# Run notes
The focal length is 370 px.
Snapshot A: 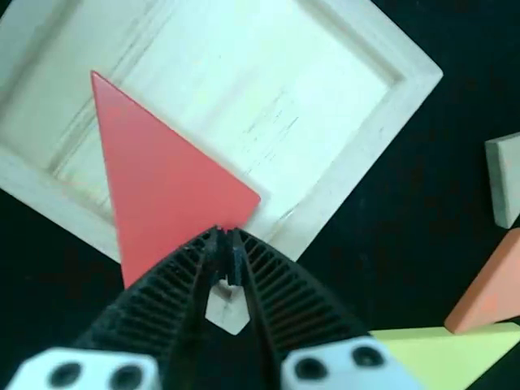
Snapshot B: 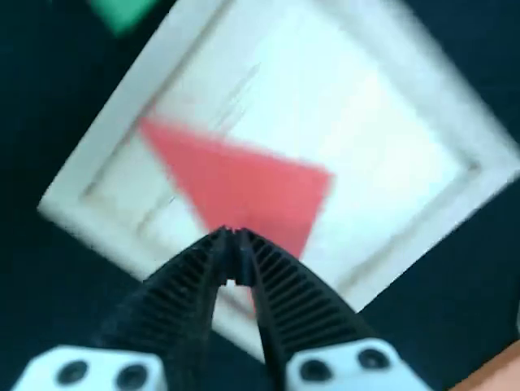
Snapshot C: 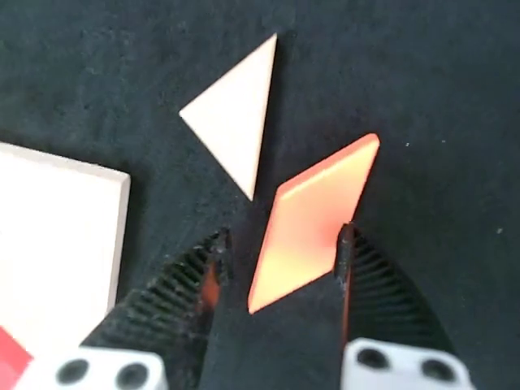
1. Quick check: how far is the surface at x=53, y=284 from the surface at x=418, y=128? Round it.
approx 6 inches
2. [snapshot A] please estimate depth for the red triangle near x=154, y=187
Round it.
About 5 inches from the camera.
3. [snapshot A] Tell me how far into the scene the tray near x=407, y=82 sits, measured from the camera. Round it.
It's 5 inches away.
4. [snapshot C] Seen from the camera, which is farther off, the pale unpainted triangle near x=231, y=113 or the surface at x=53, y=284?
My answer is the surface at x=53, y=284.
